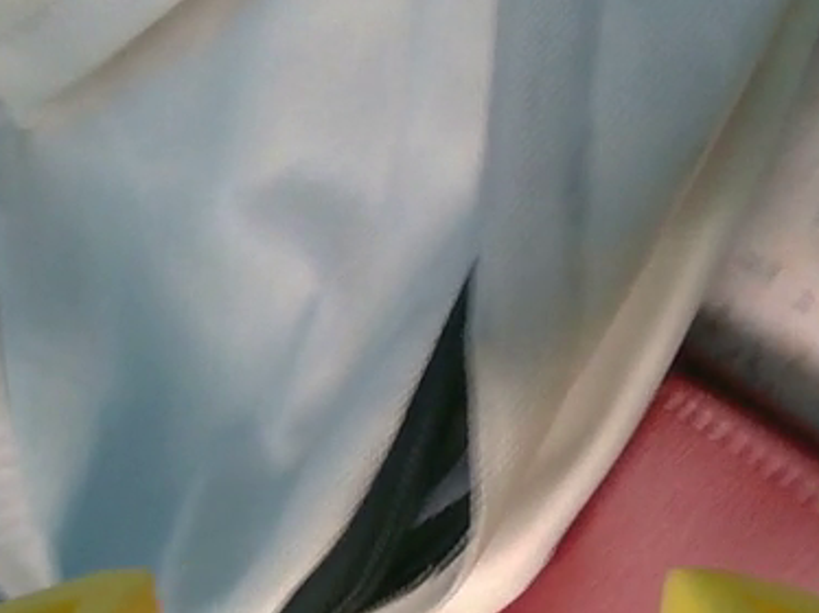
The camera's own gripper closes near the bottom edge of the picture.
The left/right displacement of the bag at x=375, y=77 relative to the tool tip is 0.006 metres left.
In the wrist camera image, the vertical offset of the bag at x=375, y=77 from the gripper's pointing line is 0.037 metres up.
